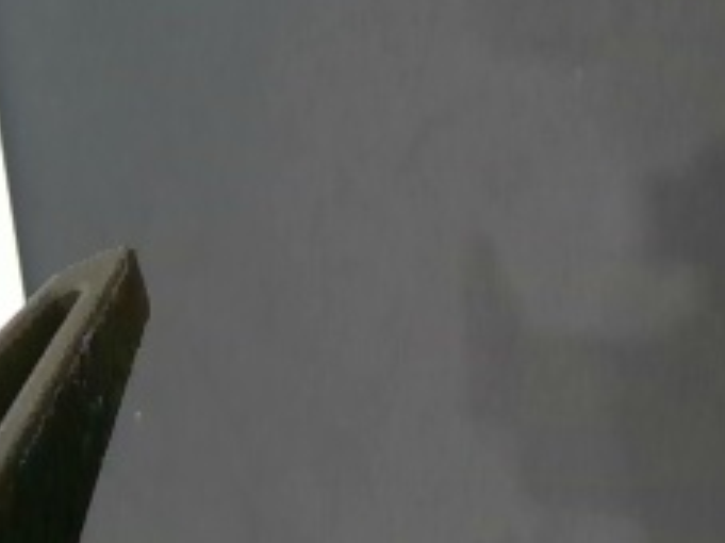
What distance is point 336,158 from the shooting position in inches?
12.12

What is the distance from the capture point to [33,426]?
9.6 centimetres

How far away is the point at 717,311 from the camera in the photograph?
27.4cm

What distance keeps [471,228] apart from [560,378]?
50 millimetres

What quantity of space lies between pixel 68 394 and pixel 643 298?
20.7cm

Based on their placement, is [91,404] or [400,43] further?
[400,43]

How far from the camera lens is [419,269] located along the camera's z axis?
0.303 m

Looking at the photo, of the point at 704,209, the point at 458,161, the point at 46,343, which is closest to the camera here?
the point at 46,343

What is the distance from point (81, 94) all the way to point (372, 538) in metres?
0.166

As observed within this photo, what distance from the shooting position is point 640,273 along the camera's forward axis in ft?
0.919

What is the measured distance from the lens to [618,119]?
277mm

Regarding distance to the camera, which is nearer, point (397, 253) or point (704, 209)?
point (704, 209)

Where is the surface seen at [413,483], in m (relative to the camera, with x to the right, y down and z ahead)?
(0.016, 0.065, 0.313)

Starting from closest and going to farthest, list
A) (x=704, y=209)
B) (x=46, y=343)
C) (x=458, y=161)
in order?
1. (x=46, y=343)
2. (x=704, y=209)
3. (x=458, y=161)

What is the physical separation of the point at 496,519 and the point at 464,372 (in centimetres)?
4.6

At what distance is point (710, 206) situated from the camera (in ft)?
0.889

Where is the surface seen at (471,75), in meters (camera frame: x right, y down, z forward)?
(0.031, -0.054, 0.290)

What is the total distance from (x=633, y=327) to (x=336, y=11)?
123 millimetres

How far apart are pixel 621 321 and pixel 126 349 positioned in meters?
0.188

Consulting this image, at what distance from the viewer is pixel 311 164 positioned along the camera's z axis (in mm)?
311

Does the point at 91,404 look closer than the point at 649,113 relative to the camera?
Yes

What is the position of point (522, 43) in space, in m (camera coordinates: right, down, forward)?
(0.044, -0.062, 0.284)

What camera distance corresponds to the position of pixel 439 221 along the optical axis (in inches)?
11.78
